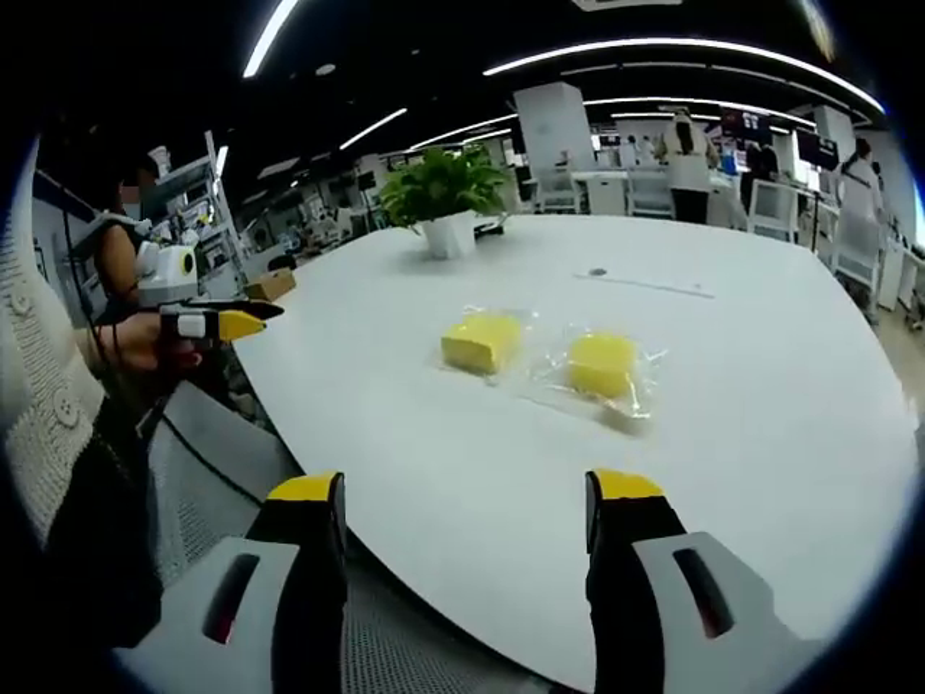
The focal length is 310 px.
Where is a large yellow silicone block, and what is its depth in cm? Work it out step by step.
Position in the image: (480, 346)
Opposite edges: (443, 337), (517, 347)
Apparent size = sqrt((517 - 443)^2 + (347 - 337)^2) = 75 px
Real size: about 10.0 cm
Depth = focal length * real size / apparent size = 310 * 10.0 / 75 = 41.3 cm
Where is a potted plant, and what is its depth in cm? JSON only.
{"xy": [435, 194], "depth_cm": 72.1}
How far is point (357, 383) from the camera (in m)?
0.44
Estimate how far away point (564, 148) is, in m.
4.36
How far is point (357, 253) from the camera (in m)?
1.41
